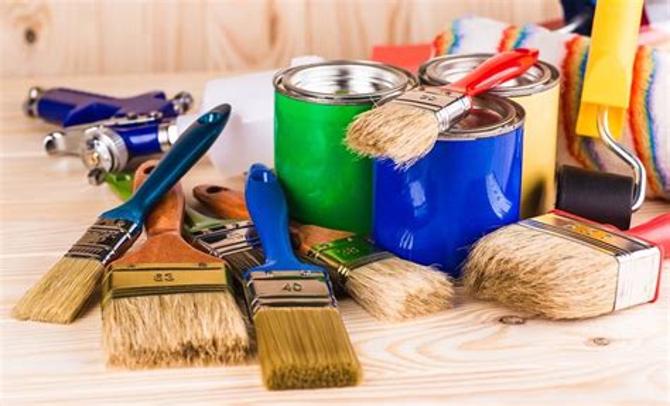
Query: The blue spray gun is how far from the camera, in m? Tell me briefly.
Result: The blue spray gun sits 1.5 metres from the camera.
Query: how long is the thing, the green paint can at (x=322, y=137)
Report lengths in m. Tell me briefly.
Result: Tip to tip, the green paint can at (x=322, y=137) measures about 0.1 metres.
